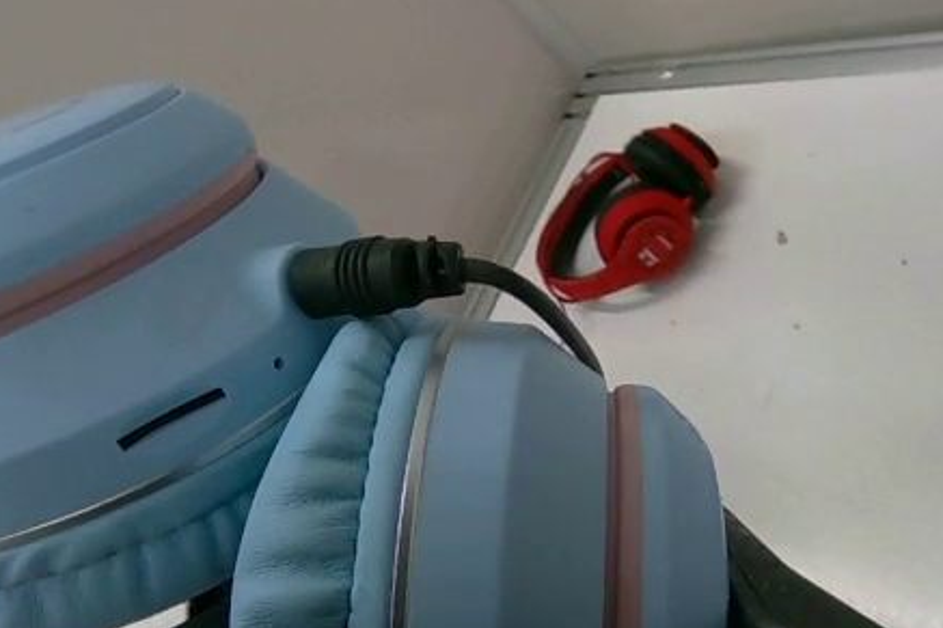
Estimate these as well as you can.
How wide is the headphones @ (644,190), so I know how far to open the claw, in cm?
about 18.4 cm
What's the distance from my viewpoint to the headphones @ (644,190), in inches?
about 29.2 in
